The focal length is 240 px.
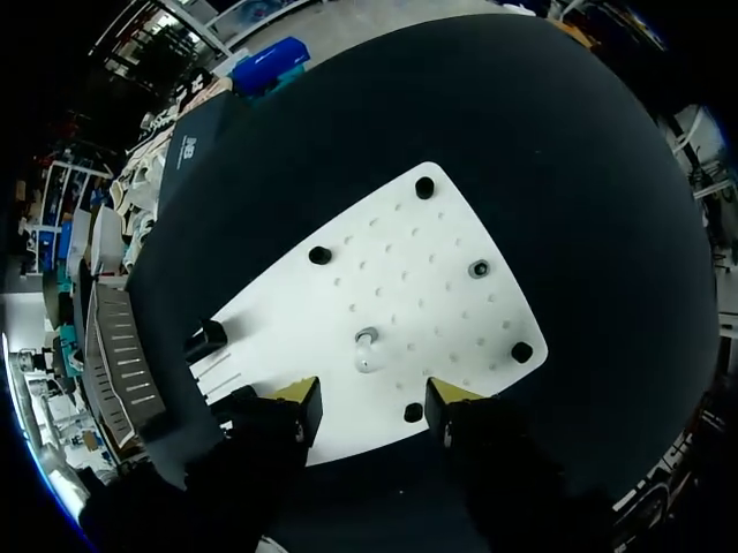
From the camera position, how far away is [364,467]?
166 millimetres

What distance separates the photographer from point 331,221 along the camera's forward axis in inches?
6.31

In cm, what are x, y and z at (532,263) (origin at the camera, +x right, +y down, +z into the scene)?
(10.6, -1.8, 13.9)

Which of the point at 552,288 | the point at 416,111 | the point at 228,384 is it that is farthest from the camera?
the point at 228,384

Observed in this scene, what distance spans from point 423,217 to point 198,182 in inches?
10.01

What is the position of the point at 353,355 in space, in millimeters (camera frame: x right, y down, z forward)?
(-14, 44, 157)

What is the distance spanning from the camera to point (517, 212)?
141mm

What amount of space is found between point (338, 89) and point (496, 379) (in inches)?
10.81

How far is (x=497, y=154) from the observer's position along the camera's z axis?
0.142 metres

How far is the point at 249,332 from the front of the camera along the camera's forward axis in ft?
0.577

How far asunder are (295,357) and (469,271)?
0.133 metres

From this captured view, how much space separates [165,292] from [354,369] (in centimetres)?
26.0

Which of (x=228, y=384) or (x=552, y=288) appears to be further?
(x=228, y=384)

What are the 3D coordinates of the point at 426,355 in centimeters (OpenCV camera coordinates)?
(3.3, 4.2, 14.7)

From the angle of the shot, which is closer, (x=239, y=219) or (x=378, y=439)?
(x=378, y=439)

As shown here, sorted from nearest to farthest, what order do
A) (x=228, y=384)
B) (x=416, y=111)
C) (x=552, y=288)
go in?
(x=552, y=288) → (x=416, y=111) → (x=228, y=384)

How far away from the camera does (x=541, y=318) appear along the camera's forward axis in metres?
0.137

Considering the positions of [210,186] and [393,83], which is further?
[210,186]

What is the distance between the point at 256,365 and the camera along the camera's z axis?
0.574ft

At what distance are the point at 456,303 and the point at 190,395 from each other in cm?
30.6

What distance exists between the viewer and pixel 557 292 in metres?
0.134

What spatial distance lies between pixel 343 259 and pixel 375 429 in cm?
12.2

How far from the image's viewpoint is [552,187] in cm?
13.3
